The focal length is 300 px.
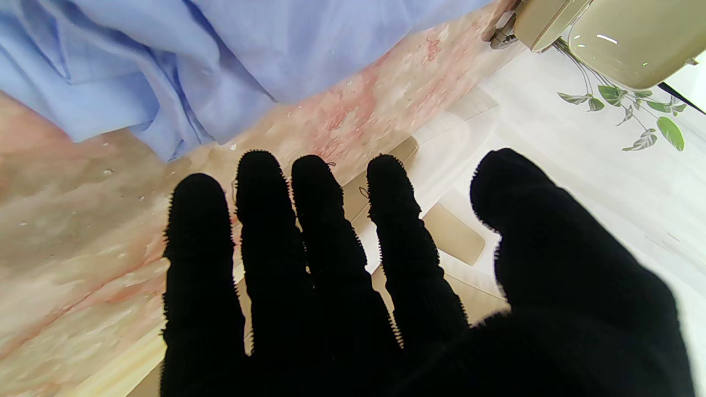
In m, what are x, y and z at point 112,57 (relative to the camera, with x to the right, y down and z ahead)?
(-0.089, -0.051, 0.108)

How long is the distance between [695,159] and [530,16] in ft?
2.352

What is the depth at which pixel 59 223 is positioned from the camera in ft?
0.565

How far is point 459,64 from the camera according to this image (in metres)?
0.493

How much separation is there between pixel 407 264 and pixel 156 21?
0.101 m

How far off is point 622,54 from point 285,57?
0.693 m

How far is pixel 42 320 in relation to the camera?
0.733ft

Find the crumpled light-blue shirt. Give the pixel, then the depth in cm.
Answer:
[220,55], 10.2 cm

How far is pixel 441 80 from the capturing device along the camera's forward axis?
48.6 cm

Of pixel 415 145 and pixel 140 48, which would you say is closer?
pixel 140 48

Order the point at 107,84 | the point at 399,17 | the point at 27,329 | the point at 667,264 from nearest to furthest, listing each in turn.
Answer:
1. the point at 107,84
2. the point at 399,17
3. the point at 27,329
4. the point at 667,264

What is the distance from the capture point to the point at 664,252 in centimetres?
59.7

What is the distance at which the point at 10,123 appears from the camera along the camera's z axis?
0.390 feet

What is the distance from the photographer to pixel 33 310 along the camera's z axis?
8.26 inches

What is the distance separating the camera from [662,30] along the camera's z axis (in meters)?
0.491

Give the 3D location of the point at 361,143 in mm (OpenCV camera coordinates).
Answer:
(9, -80, 442)

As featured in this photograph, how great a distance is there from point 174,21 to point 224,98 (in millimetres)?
46

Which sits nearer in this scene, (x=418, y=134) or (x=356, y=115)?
(x=356, y=115)
